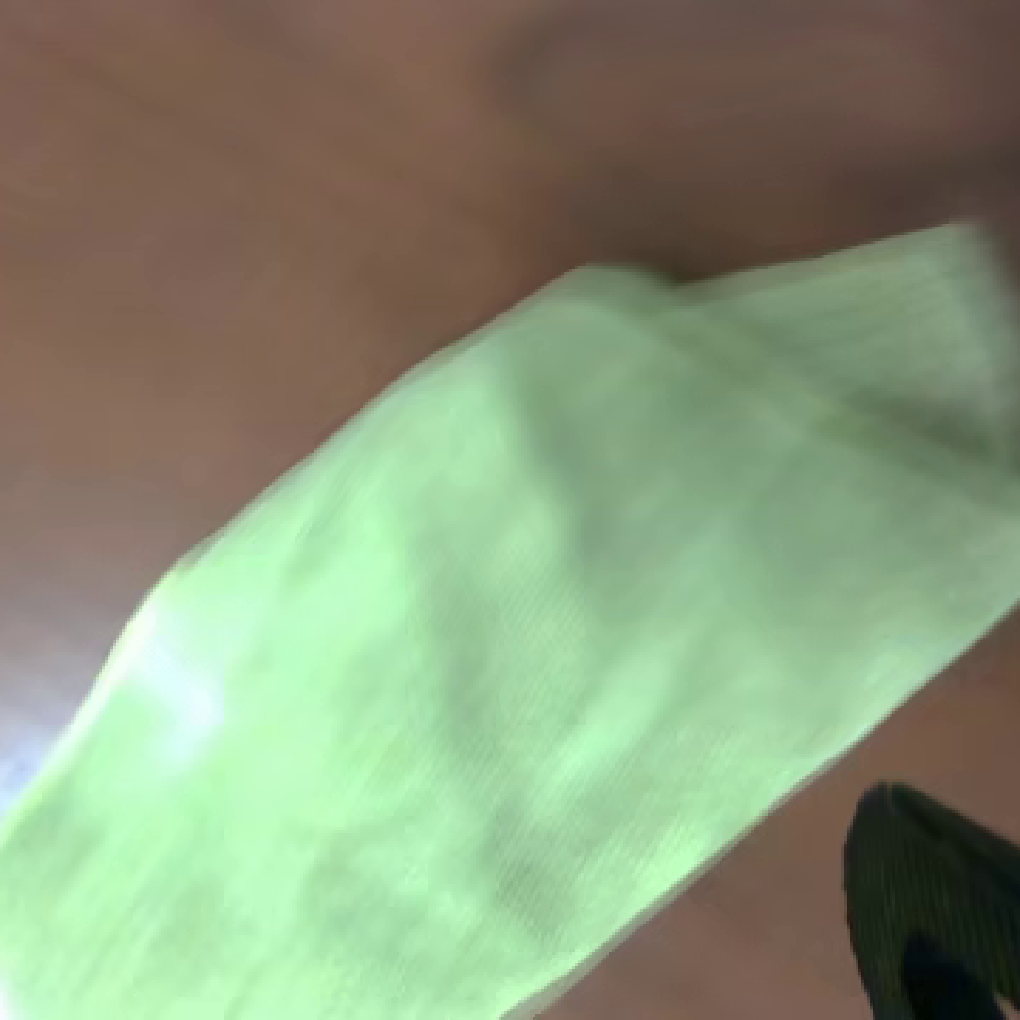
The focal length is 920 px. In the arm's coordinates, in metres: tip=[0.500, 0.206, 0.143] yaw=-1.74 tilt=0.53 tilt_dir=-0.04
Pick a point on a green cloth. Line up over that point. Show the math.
Green cloth: pixel (616, 570)
Spot straight below the gripper: (440, 690)
Gap right in the picture ~ 0.046 m
Gap up in the picture ~ 0.032 m
Picture right, in the arm's axes = (cos(yaw), sin(yaw)) = (cos(-1.74), sin(-1.74)) = (-0.168, -0.986)
Picture up, in the arm's axes = (-sin(yaw), cos(yaw)) = (0.986, -0.168)
Move = gap right * picture right + gap up * picture up = 0.046 * (-0.168, -0.986) + 0.032 * (0.986, -0.168) = (0.024, -0.051) m
New position = tip + move = (0.500, 0.206) + (0.024, -0.051) = (0.524, 0.155) m
Length of the move = sqrt(0.024**2 + (-0.051)**2) = 0.056 m
Lined up already (within 0.02 m)? 0.056 >= 0.02, so no
